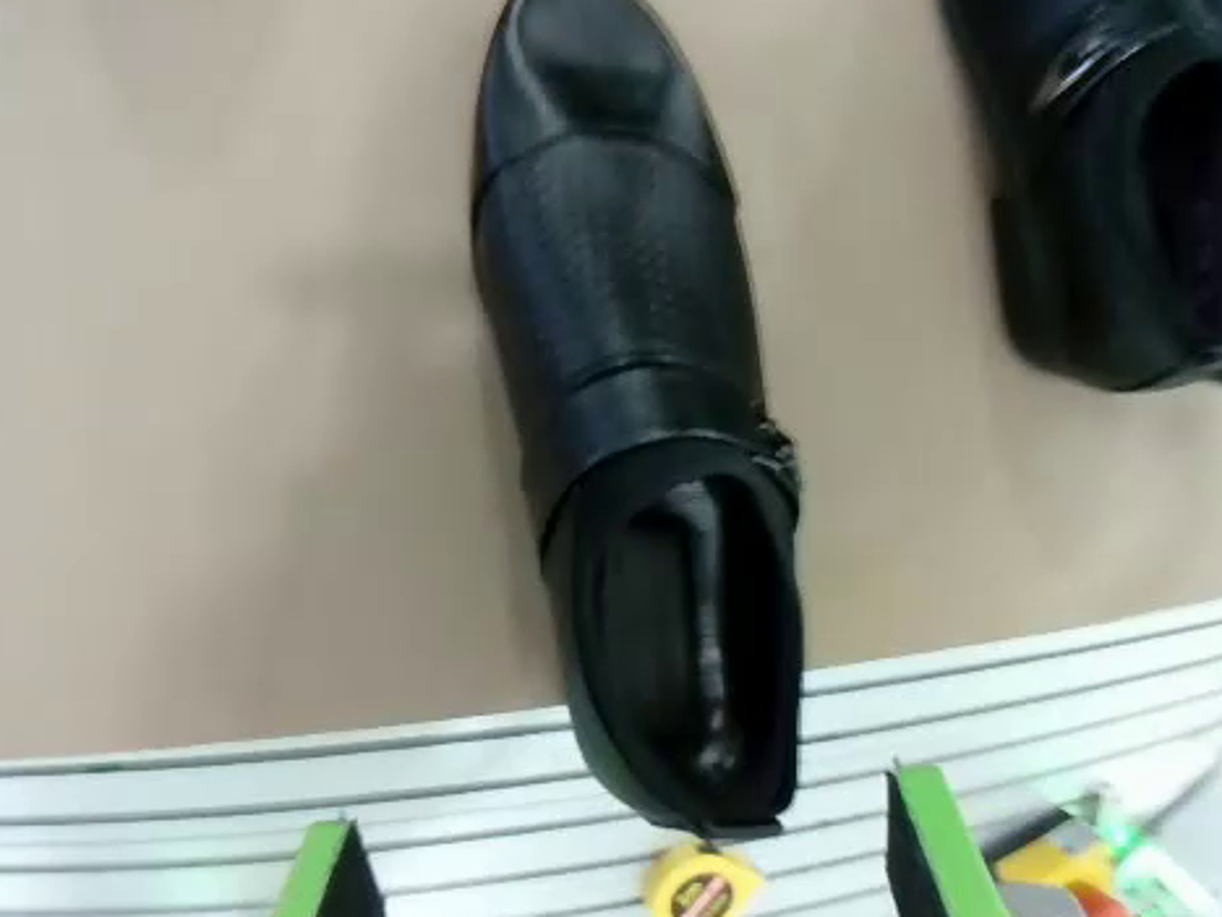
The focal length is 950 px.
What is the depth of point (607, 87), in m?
0.259
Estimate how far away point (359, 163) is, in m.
0.281
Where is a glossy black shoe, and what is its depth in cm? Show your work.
Position in the image: (612, 270)
Opposite edges: (518, 429), (760, 378)
Apparent size = sqrt((760 - 518)^2 + (429 - 378)^2) = 247 px
Actual size: about 7.2 cm
Distance = focal length * actual size / apparent size = 950 * 7.2 / 247 = 27.7 cm
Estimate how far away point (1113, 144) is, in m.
0.263
